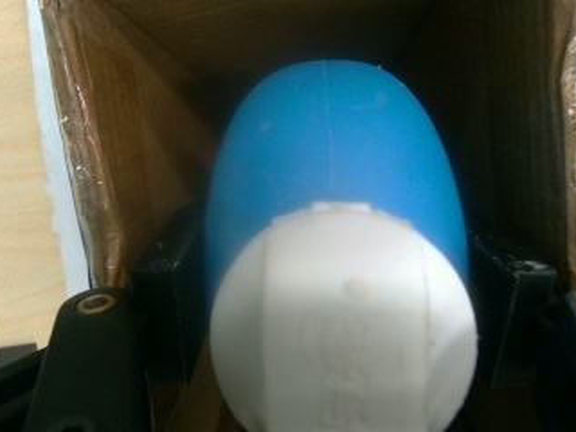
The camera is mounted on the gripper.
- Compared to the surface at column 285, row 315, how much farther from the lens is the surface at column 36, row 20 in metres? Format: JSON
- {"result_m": 0.197}
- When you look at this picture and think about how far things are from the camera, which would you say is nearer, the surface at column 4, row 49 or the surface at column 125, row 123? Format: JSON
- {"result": "surface at column 125, row 123"}
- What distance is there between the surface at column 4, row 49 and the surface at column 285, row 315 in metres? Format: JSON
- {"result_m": 0.319}
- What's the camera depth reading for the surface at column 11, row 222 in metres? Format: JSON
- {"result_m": 0.281}
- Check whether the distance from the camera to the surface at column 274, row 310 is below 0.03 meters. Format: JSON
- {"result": false}
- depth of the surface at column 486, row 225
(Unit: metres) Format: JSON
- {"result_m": 0.085}
